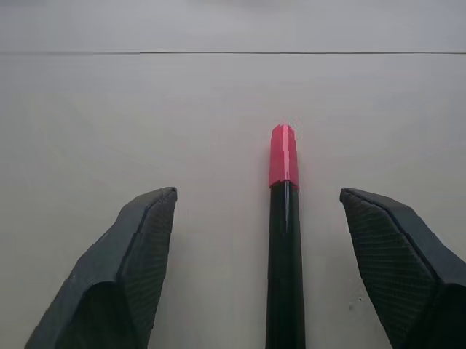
The depth of the black marker is 3.6 in.
The pink-red cap is approximately 0.4 in in width.
The image puts the pink-red cap at a depth of 4.7 in.
